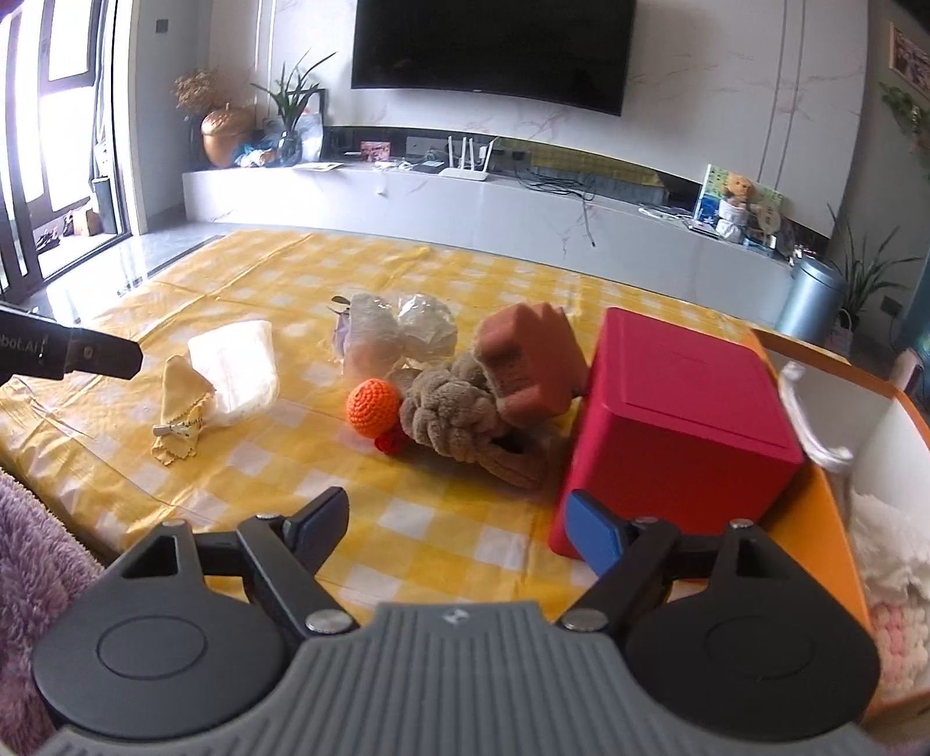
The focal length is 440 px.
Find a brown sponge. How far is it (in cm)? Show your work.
Location: (528, 350)
Edge pixels: (508, 307), (554, 416)
Size in pixels = √((554 - 508)² + (416 - 307)²) = 118 px
True size ≈ 7.2 cm
Depth = focal length · true size / size in pixels = 440 · 7.2 / 118 = 26.8 cm
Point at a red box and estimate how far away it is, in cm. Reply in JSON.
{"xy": [683, 431], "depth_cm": 18.1}
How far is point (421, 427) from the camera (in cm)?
27.1
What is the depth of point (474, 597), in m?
0.229
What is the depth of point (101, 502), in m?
0.235
